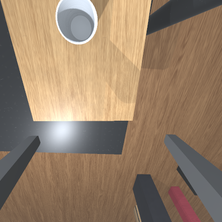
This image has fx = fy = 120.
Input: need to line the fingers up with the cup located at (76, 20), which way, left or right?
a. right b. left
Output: b
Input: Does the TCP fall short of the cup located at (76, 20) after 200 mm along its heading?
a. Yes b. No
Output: a
